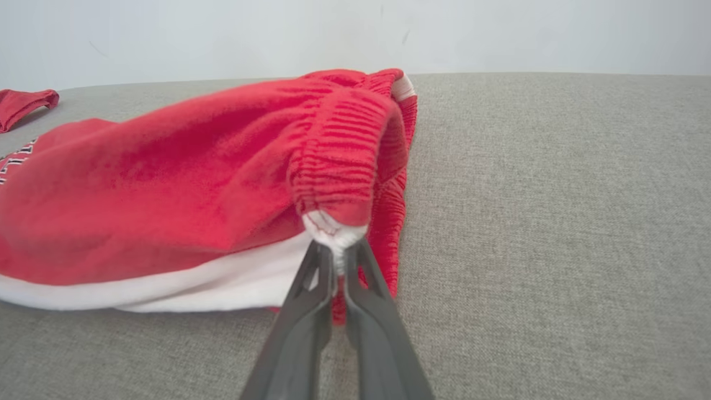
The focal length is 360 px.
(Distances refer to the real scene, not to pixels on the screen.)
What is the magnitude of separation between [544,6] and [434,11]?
13.8 centimetres

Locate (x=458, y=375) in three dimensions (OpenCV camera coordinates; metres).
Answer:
(0.037, 0.062, 0.120)

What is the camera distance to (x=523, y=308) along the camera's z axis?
0.14 meters

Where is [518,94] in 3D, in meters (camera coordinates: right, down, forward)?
(0.130, -0.084, 0.288)

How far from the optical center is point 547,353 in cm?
12.1

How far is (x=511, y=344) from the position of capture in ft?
0.41

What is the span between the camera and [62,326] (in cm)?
15.7

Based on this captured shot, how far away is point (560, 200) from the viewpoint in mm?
179

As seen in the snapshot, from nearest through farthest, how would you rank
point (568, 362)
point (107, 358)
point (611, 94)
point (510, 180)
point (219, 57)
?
point (568, 362) < point (107, 358) < point (510, 180) < point (611, 94) < point (219, 57)

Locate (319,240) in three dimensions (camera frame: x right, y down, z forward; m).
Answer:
(-0.010, 0.011, 0.099)

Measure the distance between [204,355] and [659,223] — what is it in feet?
0.69

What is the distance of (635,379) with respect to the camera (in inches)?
4.37

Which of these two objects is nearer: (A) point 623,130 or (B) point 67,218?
(B) point 67,218

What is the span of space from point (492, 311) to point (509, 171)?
0.313 ft

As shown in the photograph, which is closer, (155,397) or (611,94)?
(155,397)

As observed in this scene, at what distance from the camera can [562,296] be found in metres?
0.14

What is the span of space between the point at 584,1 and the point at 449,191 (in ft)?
1.39

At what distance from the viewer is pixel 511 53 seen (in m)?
0.51

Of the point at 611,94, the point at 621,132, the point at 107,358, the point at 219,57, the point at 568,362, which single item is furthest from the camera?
the point at 219,57

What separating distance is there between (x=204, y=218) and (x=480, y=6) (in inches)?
19.49

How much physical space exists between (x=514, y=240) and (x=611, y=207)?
55mm

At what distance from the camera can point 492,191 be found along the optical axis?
0.621ft

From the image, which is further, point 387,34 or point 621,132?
point 387,34
